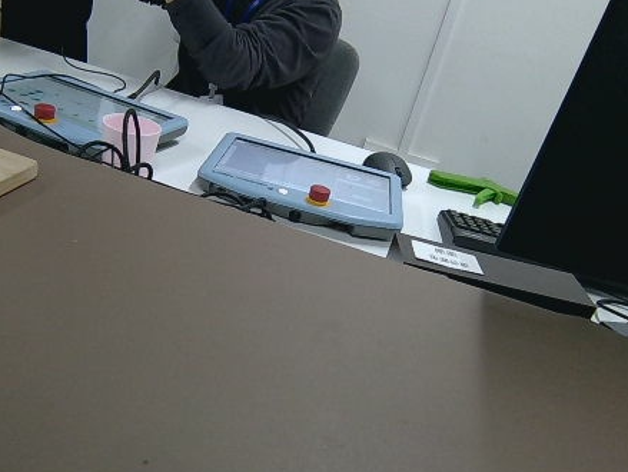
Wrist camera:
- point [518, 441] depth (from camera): 0.444 m
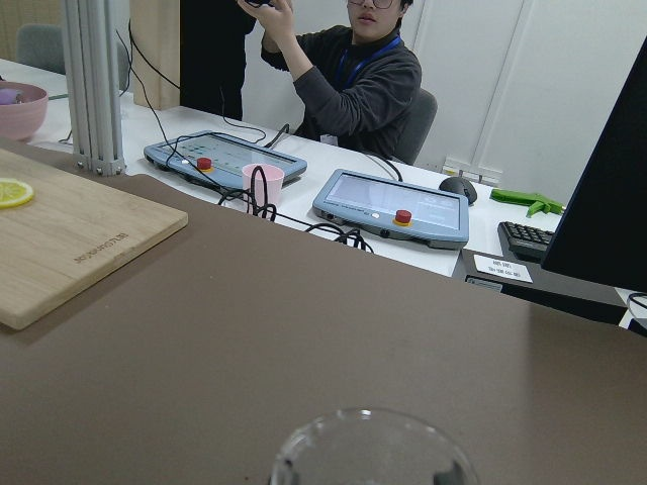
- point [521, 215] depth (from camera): 1.051 m
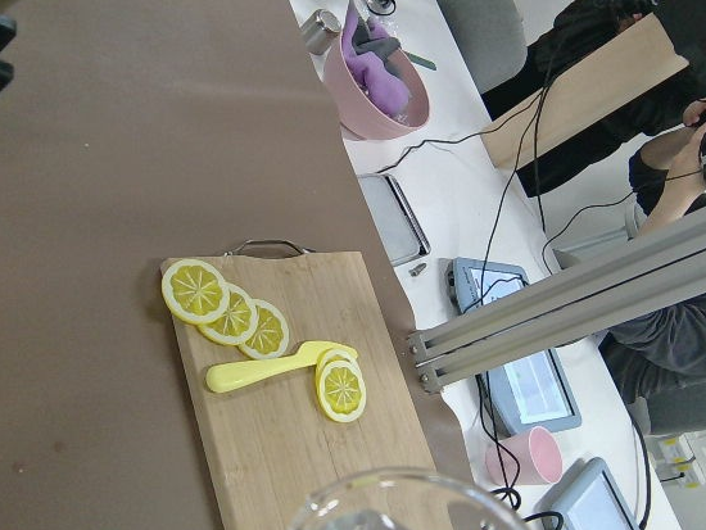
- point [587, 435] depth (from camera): 1.070 m
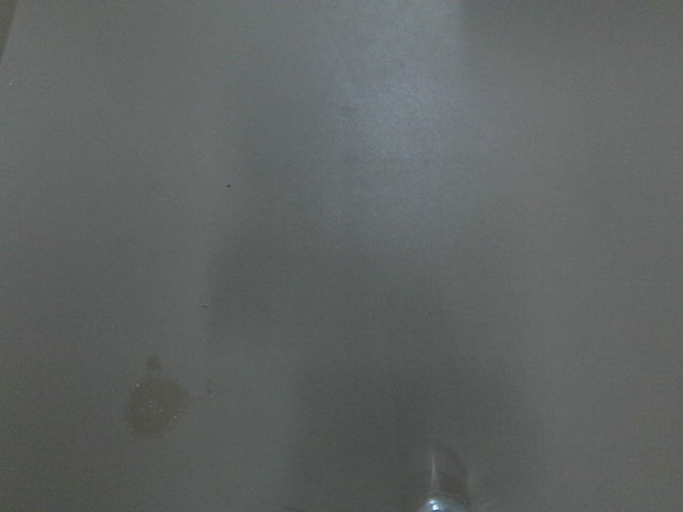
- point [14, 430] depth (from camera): 0.341 m
